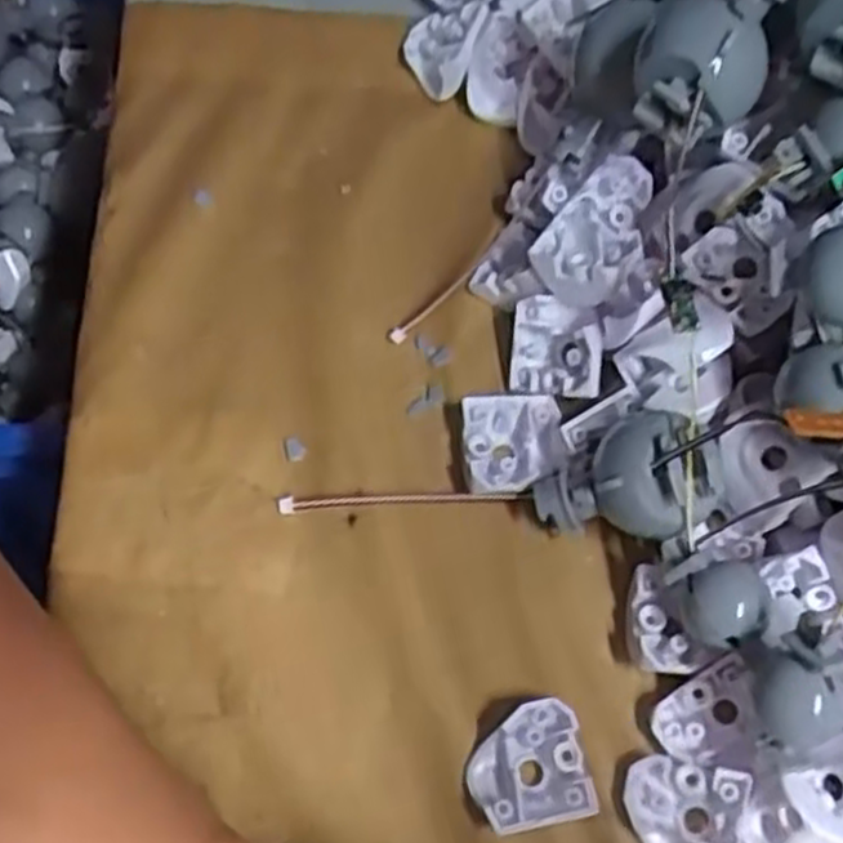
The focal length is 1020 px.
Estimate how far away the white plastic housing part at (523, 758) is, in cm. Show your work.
Edge pixels: (524, 701), (556, 825)
Actual span ≈ 3.5 cm
Span in pixels = √((556 − 524)² + (825 − 701)²) = 128 px
Distance from the camera = focal length × actual span / span in pixels = 1020 × 3.5 / 128 = 27.9 cm
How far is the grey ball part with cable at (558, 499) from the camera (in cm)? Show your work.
Edge pixels: (277, 499), (685, 530)
Actual span ≈ 12.3 cm
Span in pixels = √((685 − 277)² + (530 − 499)²) = 409 px
Distance from the camera = focal length × actual span / span in pixels = 1020 × 12.3 / 409 = 30.7 cm
